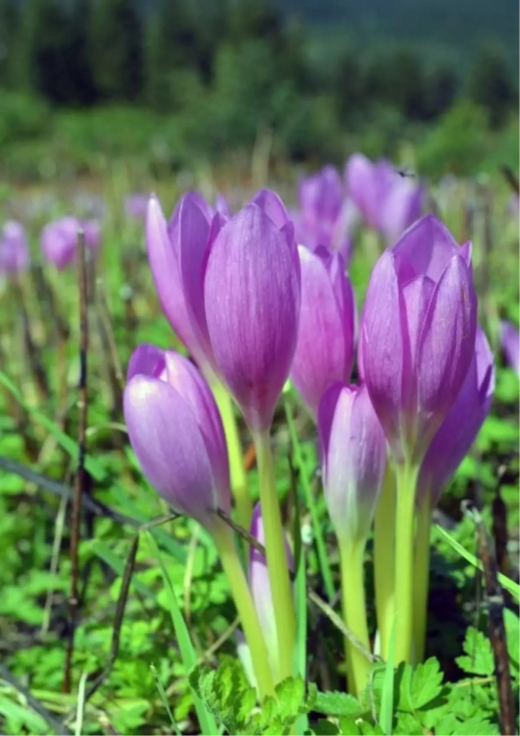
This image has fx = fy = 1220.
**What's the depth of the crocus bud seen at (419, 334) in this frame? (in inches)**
11.6in

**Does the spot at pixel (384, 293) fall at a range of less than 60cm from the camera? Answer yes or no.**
yes

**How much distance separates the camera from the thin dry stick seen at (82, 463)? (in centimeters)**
38.2cm

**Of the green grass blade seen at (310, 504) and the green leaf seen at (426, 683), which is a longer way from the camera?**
the green grass blade

